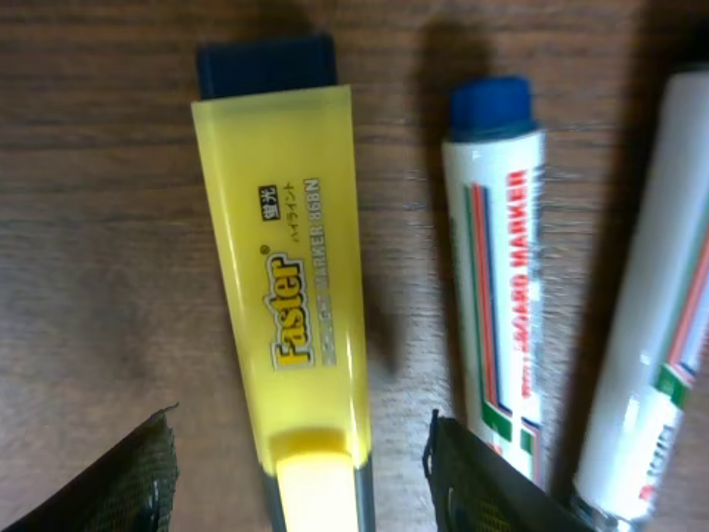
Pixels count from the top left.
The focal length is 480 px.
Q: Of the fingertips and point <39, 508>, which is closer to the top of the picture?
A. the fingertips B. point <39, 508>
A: A
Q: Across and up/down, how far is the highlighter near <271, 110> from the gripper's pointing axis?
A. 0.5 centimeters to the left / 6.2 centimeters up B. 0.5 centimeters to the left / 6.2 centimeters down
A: A
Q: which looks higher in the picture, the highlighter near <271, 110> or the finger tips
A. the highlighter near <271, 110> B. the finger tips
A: A
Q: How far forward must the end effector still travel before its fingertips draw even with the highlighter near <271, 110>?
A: 0.6 centimeters
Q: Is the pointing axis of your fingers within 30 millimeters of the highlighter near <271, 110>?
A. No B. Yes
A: A
